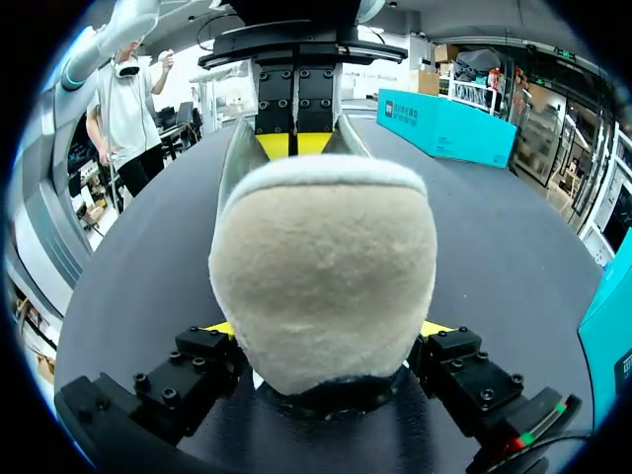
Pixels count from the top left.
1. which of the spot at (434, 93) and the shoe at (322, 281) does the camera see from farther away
That's the spot at (434, 93).
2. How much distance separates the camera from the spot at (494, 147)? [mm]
The depth is 371 millimeters.
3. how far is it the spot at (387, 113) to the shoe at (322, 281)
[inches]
roughly 26.6 inches
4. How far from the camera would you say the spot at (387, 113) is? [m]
It's about 0.545 meters away.
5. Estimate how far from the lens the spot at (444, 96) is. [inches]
The camera is 115.0 inches from the spot at (444, 96).
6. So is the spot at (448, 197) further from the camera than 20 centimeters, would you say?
Yes
